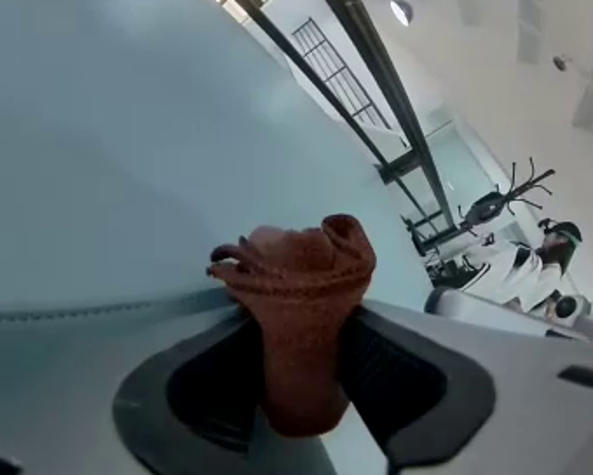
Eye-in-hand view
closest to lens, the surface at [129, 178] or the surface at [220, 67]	The surface at [129, 178]
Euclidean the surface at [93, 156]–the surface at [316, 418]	6 in
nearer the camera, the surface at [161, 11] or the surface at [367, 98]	The surface at [161, 11]
